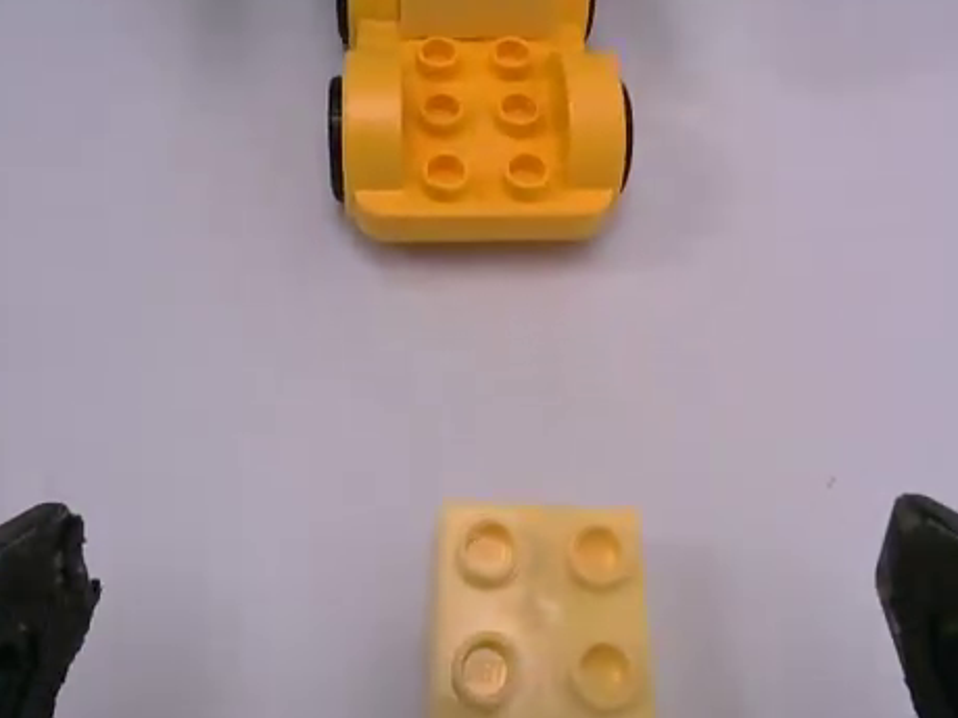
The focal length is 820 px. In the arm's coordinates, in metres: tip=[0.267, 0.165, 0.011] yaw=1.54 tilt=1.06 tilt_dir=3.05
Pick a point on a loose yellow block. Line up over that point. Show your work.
Loose yellow block: pixel (539, 627)
Where the gripper would land: (465, 600)
Gap right in the image ~ 0.010 m
Gap up in the image ~ -0.004 m
Image right, in the arm's axes = (cos(yaw), sin(yaw)) = (cos(1.54), sin(1.54)) = (0.031, 1.000)
Image up, in the arm's axes = (-sin(yaw), cos(yaw)) = (-1.000, 0.031)
Move = gap right * image right + gap up * image up = 0.010 * (0.031, 1.000) + (-0.004) * (-1.000, 0.031) = (0.004, 0.010) m
Target = tip + move = (0.267, 0.165) + (0.004, 0.010) = (0.271, 0.175) m
Distance to move = sqrt(0.004**2 + 0.010**2) = 0.011 m
Lined up before moving (within 0.02 m)? 0.011 < 0.02, so yes
